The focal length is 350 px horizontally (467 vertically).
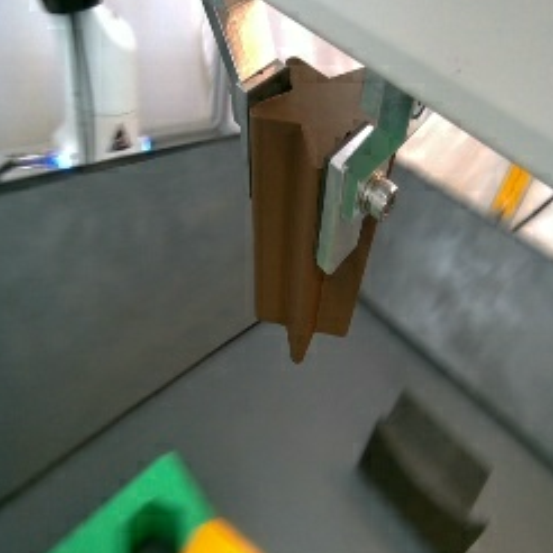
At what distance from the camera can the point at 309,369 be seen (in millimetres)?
506

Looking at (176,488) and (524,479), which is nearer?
(176,488)

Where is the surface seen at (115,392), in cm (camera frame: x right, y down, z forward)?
(-18.2, 9.8, 39.3)

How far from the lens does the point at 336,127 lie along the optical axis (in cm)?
12.2

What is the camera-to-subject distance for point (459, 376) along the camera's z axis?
0.54 meters

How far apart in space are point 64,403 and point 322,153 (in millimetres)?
363

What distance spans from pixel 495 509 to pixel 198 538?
1.238ft

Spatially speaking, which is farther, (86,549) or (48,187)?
(48,187)

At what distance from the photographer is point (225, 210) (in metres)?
0.52

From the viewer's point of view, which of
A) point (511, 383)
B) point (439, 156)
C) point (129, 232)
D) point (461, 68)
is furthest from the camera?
point (439, 156)

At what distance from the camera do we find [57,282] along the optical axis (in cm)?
36.5

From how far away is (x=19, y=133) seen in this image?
78.9 cm

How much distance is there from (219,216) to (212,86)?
2.214 feet

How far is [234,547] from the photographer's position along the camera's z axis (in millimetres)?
246

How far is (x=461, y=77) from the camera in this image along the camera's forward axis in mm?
65

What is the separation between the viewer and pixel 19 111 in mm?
776

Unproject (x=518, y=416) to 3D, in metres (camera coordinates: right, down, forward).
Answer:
(0.350, 0.153, 0.505)

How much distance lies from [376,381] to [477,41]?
1.617 ft

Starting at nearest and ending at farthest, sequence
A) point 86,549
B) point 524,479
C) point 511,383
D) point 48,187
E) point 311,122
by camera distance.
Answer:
point 311,122 → point 86,549 → point 48,187 → point 524,479 → point 511,383

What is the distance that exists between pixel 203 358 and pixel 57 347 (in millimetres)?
174

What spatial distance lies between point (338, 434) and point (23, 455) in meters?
0.34

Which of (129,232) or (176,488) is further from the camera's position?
(129,232)

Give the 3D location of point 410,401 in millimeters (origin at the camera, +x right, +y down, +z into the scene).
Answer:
(176, 124, 462)
